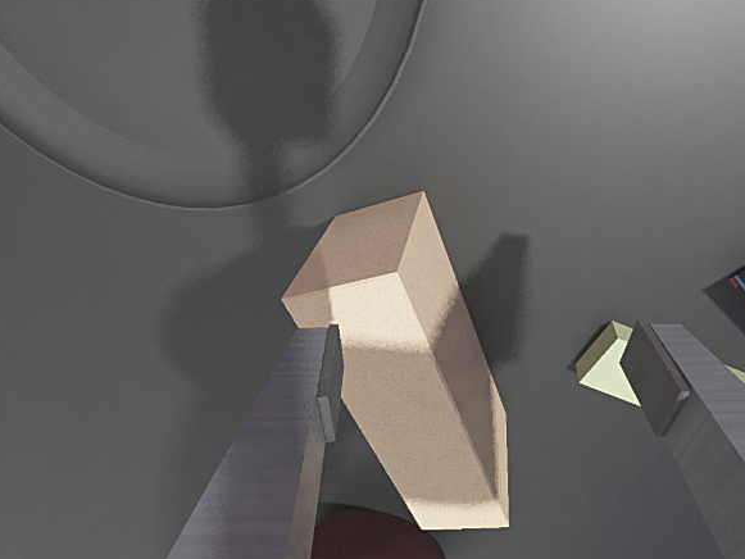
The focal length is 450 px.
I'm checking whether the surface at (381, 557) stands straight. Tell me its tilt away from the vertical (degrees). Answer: ~23°
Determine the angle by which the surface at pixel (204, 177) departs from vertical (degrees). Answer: ~63°
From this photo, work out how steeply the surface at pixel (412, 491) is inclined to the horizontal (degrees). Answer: ~0°
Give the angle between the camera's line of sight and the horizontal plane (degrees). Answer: ~53°
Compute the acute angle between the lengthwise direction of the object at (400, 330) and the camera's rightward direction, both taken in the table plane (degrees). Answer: ~67°
